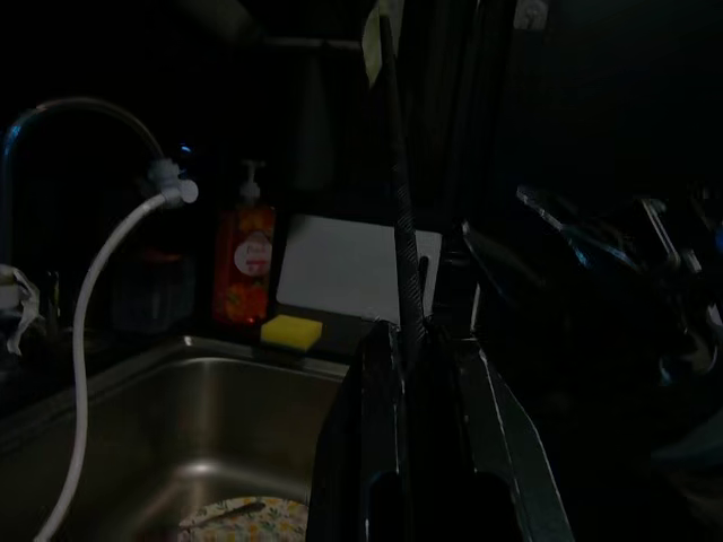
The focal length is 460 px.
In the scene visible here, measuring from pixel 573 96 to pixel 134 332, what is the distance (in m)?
0.79

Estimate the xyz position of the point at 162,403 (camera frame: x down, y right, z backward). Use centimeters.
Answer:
(19.0, -28.4, -64.1)

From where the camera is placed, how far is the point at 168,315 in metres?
0.72

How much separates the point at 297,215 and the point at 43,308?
1.824ft

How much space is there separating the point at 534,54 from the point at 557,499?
852mm

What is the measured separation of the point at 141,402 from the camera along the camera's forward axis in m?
0.60

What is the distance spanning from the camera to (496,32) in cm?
78.4

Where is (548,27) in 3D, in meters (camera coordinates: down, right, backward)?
(-0.400, 0.305, -0.757)

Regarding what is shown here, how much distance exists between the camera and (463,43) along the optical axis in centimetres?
80.8

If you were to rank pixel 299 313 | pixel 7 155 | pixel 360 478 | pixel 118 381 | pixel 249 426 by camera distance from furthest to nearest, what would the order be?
pixel 299 313 > pixel 249 426 > pixel 118 381 > pixel 7 155 > pixel 360 478

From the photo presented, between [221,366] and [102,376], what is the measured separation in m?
0.18

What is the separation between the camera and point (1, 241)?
45.8cm

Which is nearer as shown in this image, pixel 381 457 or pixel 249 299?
pixel 381 457

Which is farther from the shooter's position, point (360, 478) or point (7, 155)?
point (7, 155)

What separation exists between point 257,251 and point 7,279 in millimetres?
364

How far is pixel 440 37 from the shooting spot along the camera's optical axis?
82.0 cm

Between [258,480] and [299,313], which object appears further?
[299,313]

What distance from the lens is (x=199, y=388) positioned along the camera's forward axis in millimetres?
686

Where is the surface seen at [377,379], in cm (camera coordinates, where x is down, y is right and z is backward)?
(1.9, 0.2, -7.9)

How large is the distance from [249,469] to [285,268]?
39.7 cm

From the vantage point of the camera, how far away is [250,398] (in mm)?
700

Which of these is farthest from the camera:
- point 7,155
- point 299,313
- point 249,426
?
point 299,313

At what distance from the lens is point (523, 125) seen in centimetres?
79.4
